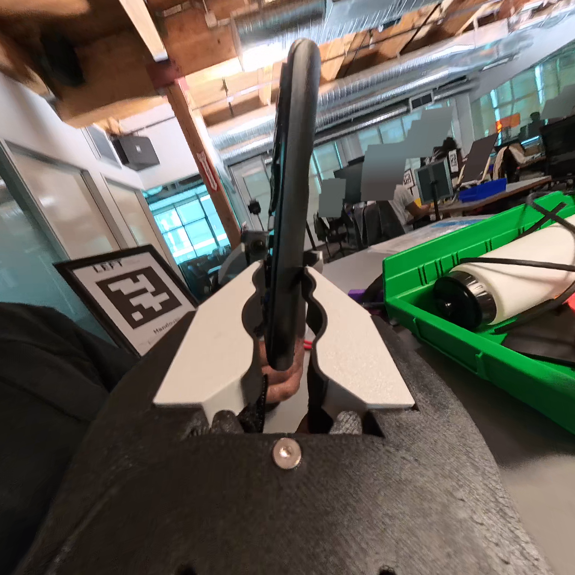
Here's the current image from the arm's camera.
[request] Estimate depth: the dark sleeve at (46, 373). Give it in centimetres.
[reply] 26.3 cm
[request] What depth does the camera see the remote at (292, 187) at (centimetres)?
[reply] 12.4 cm
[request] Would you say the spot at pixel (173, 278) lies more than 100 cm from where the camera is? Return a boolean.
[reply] false
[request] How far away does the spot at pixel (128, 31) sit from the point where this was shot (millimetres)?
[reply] 2513 mm
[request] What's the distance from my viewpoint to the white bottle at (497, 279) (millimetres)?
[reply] 241 mm
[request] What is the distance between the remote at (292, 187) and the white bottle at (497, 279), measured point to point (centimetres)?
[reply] 24.1 cm
